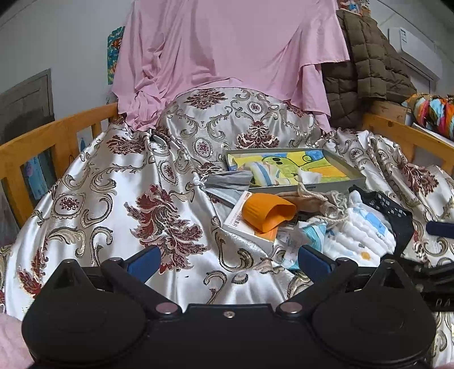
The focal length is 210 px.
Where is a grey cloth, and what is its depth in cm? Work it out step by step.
Position in the image: (227, 186)
Endpoints: (214, 174), (246, 190)
Apparent size = √((246 - 214)² + (190 - 174)²) = 36 px
Real size ≈ 7.3 cm
Distance from the camera = focal length · real size / apparent size = 210 · 7.3 / 36 = 42.6 cm
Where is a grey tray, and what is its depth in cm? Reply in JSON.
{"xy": [344, 186], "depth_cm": 47.4}
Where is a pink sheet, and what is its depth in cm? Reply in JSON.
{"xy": [178, 46], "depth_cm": 92.6}
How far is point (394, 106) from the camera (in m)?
0.624
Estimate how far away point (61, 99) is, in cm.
97.4
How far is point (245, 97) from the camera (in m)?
0.797
